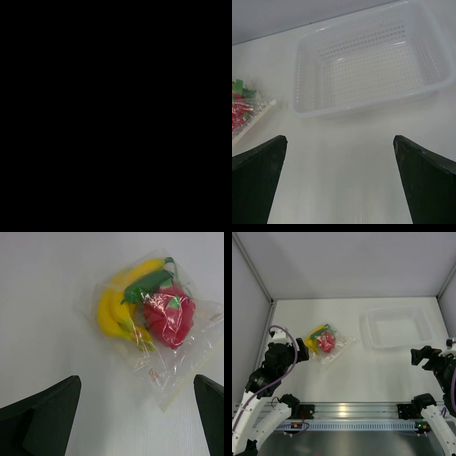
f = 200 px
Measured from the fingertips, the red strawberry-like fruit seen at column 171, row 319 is 21.4 cm away.
